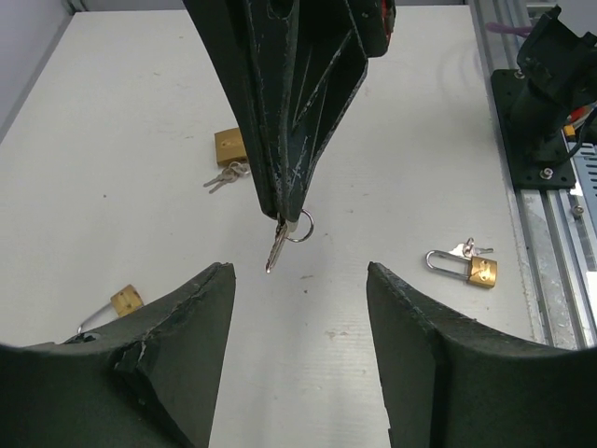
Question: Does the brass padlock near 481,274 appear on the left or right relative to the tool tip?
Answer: Easy: right.

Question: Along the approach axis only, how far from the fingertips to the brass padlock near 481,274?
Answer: Approx. 12.8 cm.

